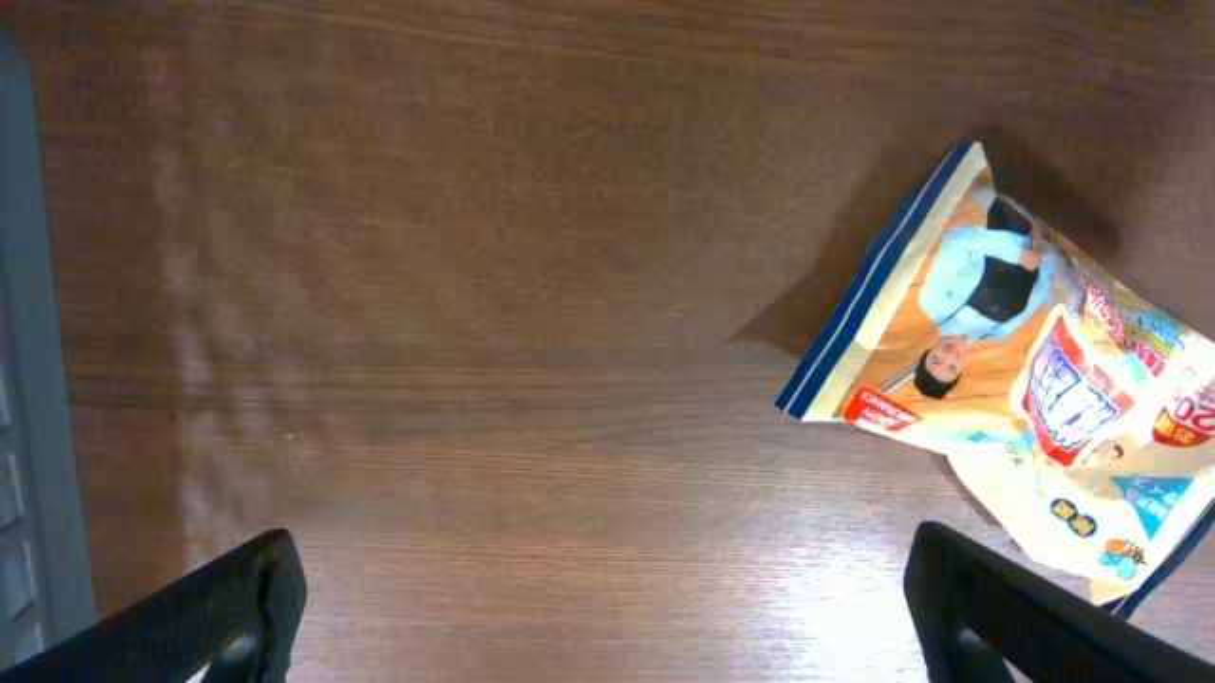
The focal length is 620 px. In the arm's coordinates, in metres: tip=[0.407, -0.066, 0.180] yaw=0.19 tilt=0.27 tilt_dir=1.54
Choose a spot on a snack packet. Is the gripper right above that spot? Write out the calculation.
Snack packet: at (993, 357)
Going straight down, the gripper lands at: (584, 337)
Offset right in the image ≈ 0.172 m
Offset up in the image ≈ -0.002 m
Image right, in the arm's axes = (cos(yaw), sin(yaw)) = (cos(0.19), sin(0.19)) = (0.982, 0.189)
Image up, in the arm's axes = (-sin(yaw), cos(yaw)) = (-0.189, 0.982)
Move = offset right × image right + offset up × image up = 0.172 × (0.982, 0.189) + (-0.002) × (-0.189, 0.982) = (0.169, 0.031) m
Target = tip + move = (0.407, -0.066) + (0.169, 0.031) = (0.576, -0.035) m
Length of the move = √(0.169² + 0.031²) = 0.172 m
Lined up (within 0.02 m)? 0.172 ≥ 0.02, so no
